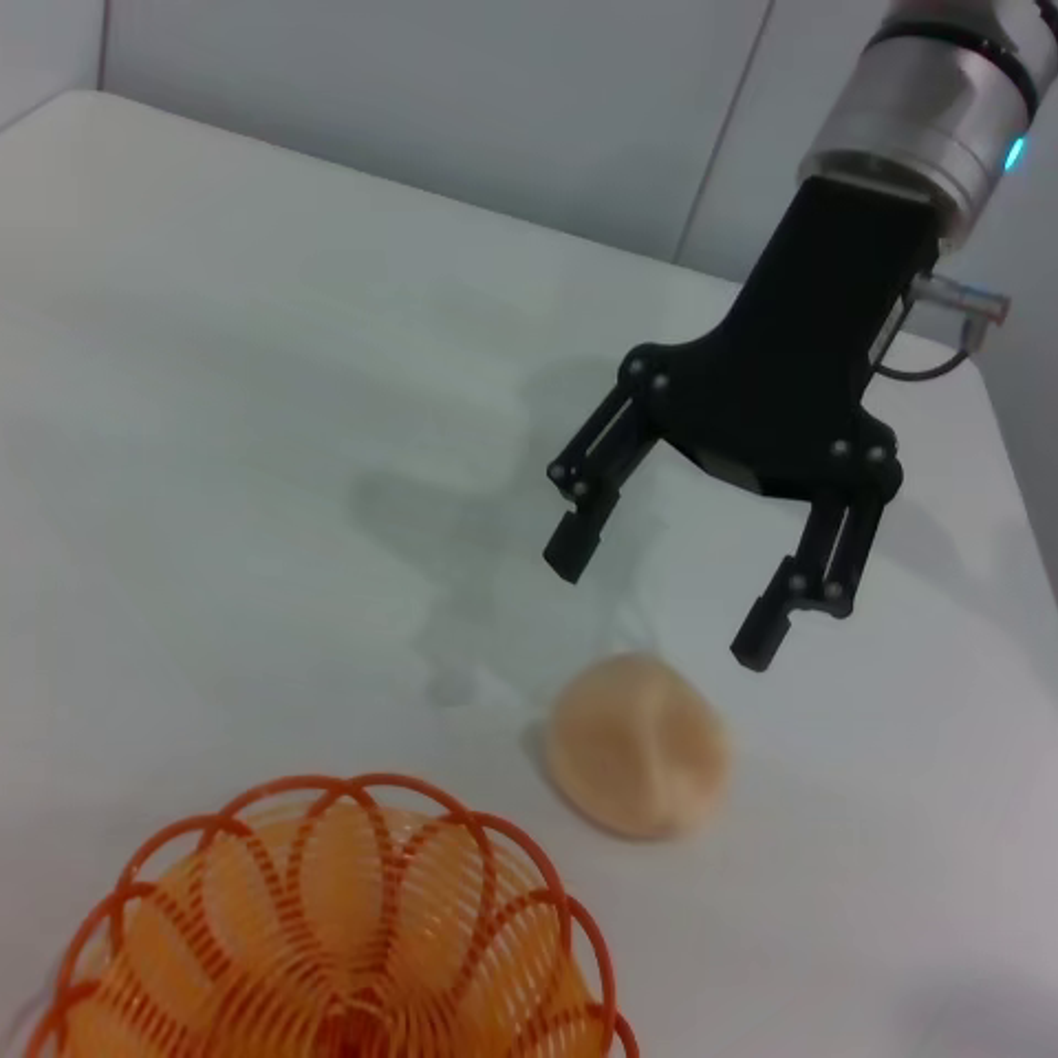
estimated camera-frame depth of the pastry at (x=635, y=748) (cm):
44.3
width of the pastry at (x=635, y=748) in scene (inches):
2.5
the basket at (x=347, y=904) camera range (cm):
38.0
